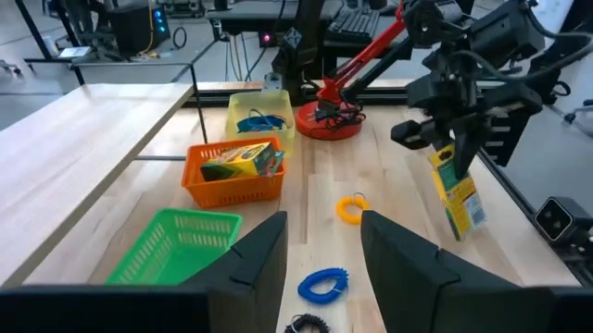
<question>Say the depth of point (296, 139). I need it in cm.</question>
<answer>63.1</answer>
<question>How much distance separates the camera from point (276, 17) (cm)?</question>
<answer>104.4</answer>
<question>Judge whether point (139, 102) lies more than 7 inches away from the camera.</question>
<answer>Yes.</answer>
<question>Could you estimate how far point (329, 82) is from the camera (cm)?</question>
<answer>64.1</answer>
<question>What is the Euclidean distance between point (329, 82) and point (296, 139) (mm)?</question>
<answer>140</answer>
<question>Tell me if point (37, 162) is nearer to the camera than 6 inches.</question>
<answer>No.</answer>
